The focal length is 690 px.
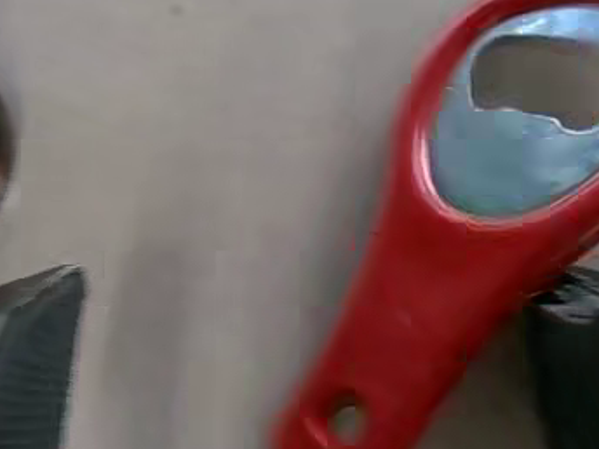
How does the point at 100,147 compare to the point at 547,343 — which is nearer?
the point at 547,343

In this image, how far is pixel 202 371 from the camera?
11.2 cm

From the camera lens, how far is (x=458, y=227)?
9.2 cm

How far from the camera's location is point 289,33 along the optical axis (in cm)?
12.9

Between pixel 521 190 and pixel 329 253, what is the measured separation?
0.032 meters

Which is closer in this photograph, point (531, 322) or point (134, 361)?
point (531, 322)

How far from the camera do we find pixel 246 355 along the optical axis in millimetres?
110

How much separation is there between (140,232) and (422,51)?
5.9 cm

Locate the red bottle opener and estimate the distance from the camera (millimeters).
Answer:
(505,206), 92 millimeters

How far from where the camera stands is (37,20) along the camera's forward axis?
155mm

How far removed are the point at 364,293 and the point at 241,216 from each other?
0.031 m

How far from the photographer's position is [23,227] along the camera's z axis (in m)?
0.136

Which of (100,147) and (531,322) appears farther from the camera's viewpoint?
(100,147)

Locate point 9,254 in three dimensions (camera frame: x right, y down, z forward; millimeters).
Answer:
(-59, 6, 136)

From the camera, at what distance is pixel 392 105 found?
115 millimetres

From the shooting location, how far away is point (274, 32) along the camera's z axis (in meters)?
0.130

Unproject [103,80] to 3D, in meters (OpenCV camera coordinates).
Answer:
(-0.041, -0.030, 0.142)
